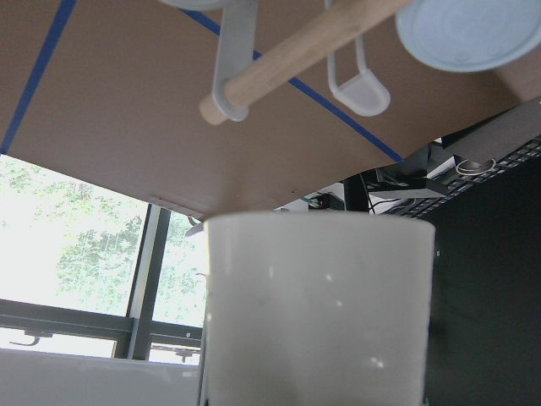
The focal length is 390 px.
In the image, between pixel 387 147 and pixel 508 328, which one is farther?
pixel 387 147

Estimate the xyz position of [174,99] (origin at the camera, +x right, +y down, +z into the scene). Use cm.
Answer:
(-10.8, -11.4, 43.7)

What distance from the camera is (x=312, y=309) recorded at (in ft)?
0.292

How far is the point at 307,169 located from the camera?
560mm

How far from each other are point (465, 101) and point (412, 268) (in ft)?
1.248

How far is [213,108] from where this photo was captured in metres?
0.168

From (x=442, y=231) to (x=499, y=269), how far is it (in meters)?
0.116

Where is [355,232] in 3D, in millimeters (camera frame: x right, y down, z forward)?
(19, 7, 90)

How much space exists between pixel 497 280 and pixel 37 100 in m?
0.568

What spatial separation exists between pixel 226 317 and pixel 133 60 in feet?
1.167

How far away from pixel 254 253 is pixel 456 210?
0.518 metres

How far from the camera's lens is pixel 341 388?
8.9 centimetres

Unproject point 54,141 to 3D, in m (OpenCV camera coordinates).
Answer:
(-0.293, -0.081, 0.528)

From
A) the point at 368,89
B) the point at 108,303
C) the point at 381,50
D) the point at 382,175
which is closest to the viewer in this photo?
the point at 368,89

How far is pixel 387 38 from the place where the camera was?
347mm

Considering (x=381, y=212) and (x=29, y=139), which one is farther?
(x=381, y=212)

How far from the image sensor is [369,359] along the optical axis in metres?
0.091

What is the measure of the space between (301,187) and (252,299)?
0.522m

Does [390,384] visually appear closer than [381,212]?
Yes

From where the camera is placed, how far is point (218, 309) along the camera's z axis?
0.103 meters

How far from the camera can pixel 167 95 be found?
43.2cm

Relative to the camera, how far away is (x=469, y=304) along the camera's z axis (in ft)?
1.561

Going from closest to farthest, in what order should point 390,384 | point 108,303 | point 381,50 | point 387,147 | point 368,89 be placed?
point 390,384, point 368,89, point 381,50, point 387,147, point 108,303
